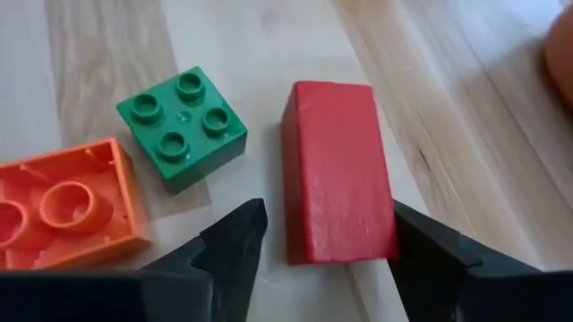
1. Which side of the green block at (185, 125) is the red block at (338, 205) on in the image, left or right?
Right.
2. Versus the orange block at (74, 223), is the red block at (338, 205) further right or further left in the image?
Right.
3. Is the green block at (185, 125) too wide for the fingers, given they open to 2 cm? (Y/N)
Y.
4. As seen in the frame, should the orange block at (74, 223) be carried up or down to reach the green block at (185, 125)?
Up.
